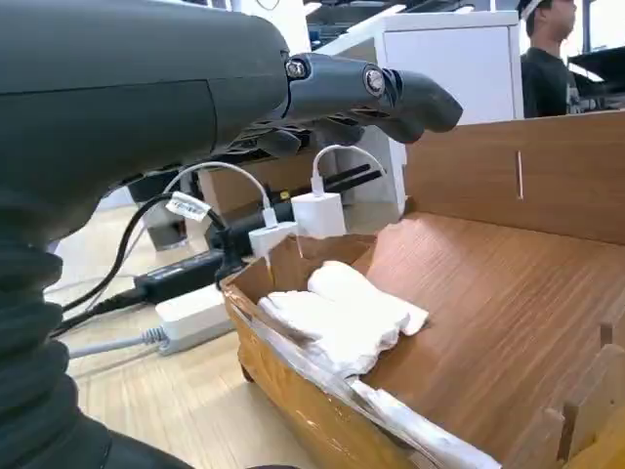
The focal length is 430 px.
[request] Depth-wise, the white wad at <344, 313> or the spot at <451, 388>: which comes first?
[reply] The spot at <451, 388>, it seems.
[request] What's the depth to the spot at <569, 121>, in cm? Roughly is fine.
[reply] It's roughly 19 cm from the lens.
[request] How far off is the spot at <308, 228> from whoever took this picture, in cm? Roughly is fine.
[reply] The camera is 38 cm from the spot at <308, 228>.
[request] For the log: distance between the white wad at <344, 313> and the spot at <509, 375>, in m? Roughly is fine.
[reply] About 0.09 m, straight-line.
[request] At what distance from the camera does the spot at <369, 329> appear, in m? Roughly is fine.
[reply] Estimated at 0.21 m.
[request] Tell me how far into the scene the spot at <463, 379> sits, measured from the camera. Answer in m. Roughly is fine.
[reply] Around 0.18 m.
